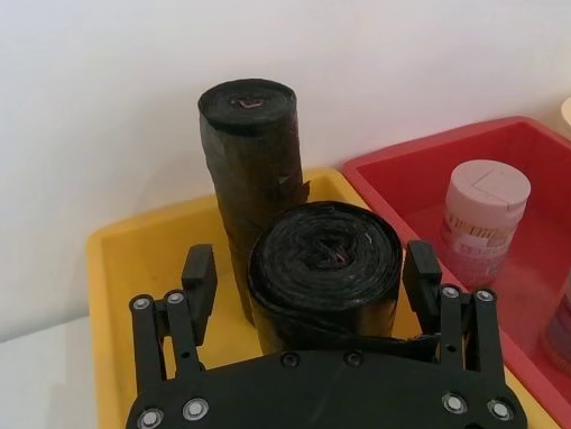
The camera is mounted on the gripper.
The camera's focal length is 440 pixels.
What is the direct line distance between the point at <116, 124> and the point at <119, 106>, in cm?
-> 1.2 cm
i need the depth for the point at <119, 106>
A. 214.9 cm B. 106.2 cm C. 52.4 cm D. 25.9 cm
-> D. 25.9 cm
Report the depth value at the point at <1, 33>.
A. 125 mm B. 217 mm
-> B. 217 mm
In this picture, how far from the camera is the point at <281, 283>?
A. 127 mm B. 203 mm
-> A. 127 mm
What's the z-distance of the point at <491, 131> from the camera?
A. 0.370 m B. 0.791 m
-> A. 0.370 m
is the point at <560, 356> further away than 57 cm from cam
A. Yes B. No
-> B. No
